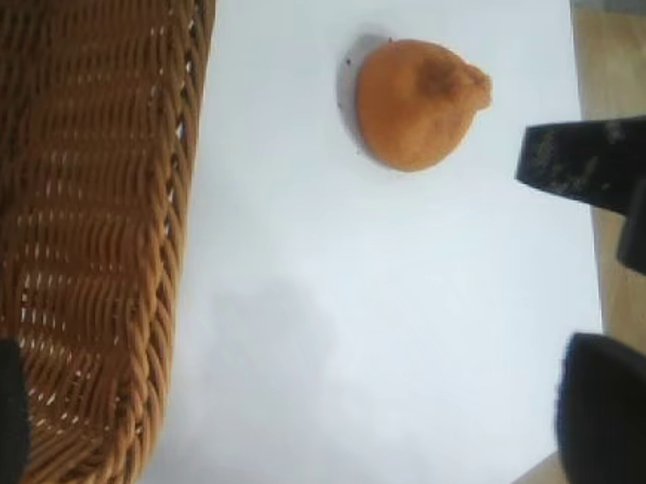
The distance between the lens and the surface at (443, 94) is 46.1 cm.
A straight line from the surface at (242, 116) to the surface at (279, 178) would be 4.2 cm long.
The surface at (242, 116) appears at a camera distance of 40.9 cm.
